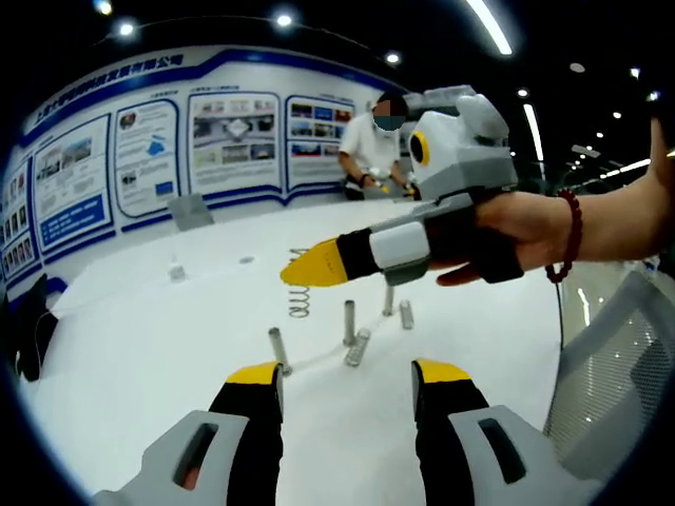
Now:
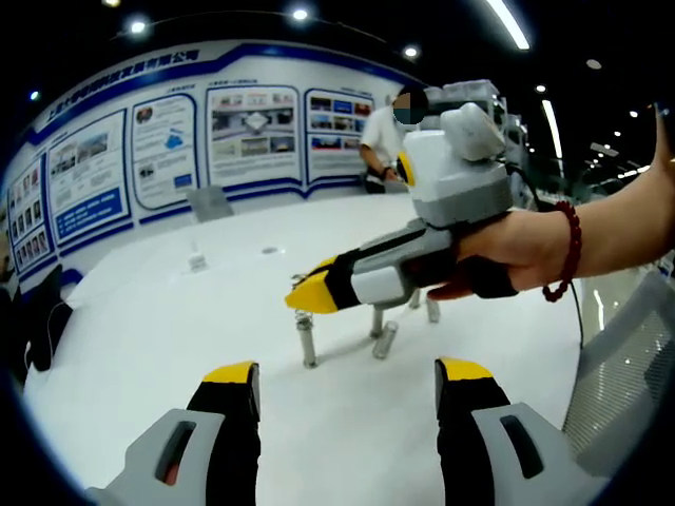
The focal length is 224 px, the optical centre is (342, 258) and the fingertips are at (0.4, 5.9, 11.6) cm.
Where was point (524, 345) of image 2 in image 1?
[503, 347]
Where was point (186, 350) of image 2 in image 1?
[172, 361]
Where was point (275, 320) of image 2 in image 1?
[253, 329]
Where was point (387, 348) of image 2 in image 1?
[360, 355]
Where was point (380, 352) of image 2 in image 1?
[352, 359]
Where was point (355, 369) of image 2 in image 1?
[329, 376]
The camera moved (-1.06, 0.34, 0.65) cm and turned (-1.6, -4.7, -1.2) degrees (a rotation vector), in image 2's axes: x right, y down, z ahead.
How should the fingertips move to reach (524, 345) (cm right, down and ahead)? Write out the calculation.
Match in image 1: (503, 347)
Lens distortion: too large to triangulate
Depth by eye ≈ 19.4 cm
Right of the camera ≈ 22.9 cm
Down from the camera ≈ 10.9 cm
Offset = (right, down, depth) − fingertips = (22.9, 10.9, 19.4) − (0.4, 5.9, 11.6) = (22.5, 5.0, 7.8) cm
Is that point where the fingertips would close? no
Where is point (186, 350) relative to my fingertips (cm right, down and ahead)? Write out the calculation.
Match in image 1: (172, 361)
Lens distortion: too large to triangulate
Depth by eye ≈ 21.1 cm
Right of the camera ≈ -19.4 cm
Down from the camera ≈ 11.5 cm
Offset = (right, down, depth) − fingertips = (-19.4, 11.5, 21.1) − (0.4, 5.9, 11.6) = (-19.8, 5.6, 9.5) cm
Is that point where the fingertips would close? no
